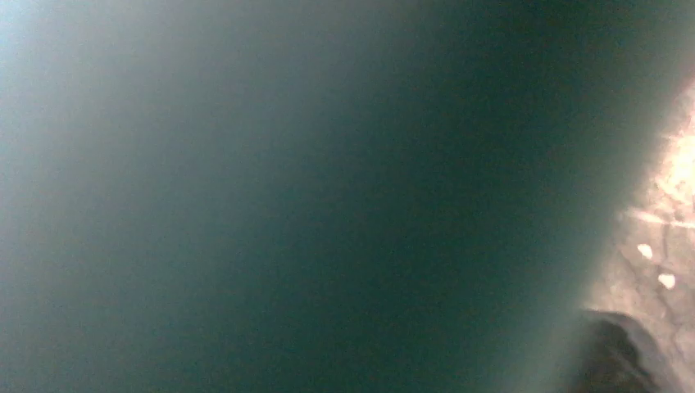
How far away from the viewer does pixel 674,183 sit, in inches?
Close to 3.9 in.
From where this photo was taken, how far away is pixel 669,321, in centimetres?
I'd estimate 10.9 cm.
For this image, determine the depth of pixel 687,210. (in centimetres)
Depth: 9.9 cm.
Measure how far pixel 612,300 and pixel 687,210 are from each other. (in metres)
~0.036 m
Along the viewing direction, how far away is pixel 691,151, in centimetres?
9.5 cm.
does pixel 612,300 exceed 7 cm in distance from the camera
Yes.
